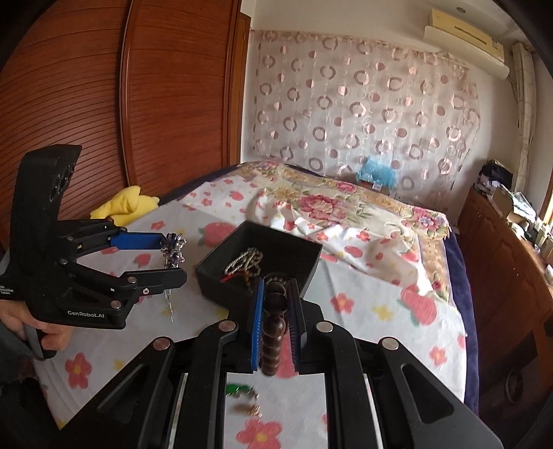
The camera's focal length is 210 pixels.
If you measured from the camera, would the comb at (173, 250) or the point at (310, 123) be closer? Reply in plain English.
It looks like the comb at (173, 250) is nearer.

The box at (221, 287) — depth, in m? Reply in plain English.
Depth: 0.235 metres.

From this vantage point, how far off is the point at (153, 122), in m? Reply in plain English.
Around 0.773 metres.

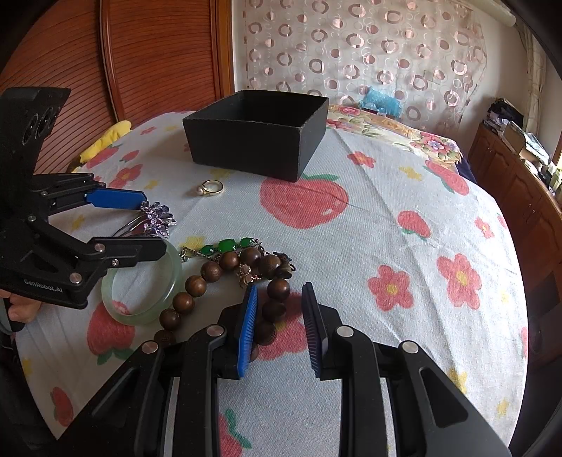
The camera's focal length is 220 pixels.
The round table at (386, 218) — depth, in m? Reply in plain English.
Depth: 0.172 metres.

From this vantage point, how far off is the purple-jewelled hair comb at (155, 216), in m? Reply in plain English.
Around 0.153 metres.

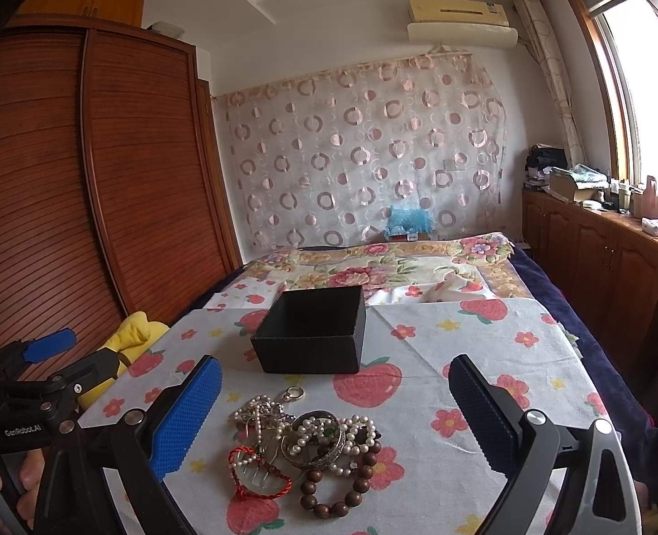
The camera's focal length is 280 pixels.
The point at (452, 444) — depth, in m? Reply in plain English.
Depth: 0.195 metres.

From this vantage point, how far off is the white cloth at (451, 411), in m? Reply in plain English.
Around 0.231 metres.

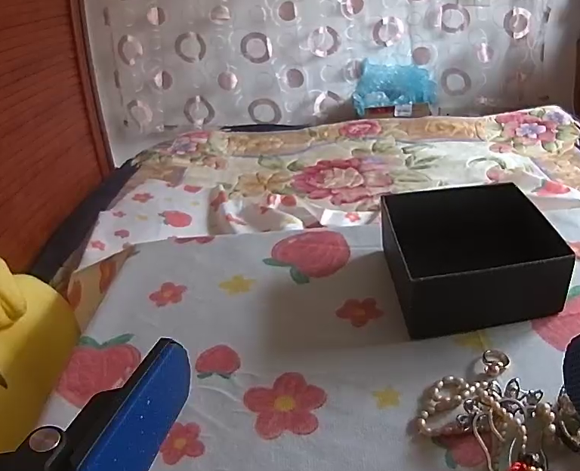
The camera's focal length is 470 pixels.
The floral quilt at (378, 164) — depth, in m? Reply in plain English.
Depth: 1.287 metres.

From this vantage point, how far off is the point at (490, 178), in m? Reply in plain English.
Around 1.126 metres.

